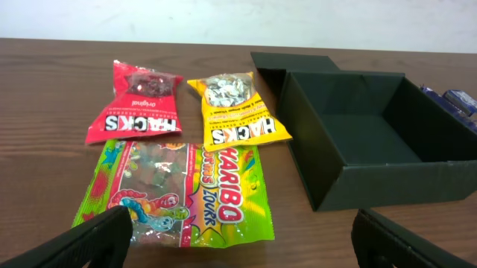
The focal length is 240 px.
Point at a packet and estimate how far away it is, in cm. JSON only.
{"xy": [191, 190], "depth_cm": 24.8}
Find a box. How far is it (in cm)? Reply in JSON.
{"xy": [383, 149], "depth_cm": 36.2}
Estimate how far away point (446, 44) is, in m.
0.747
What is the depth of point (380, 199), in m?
0.269
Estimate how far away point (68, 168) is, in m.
0.276
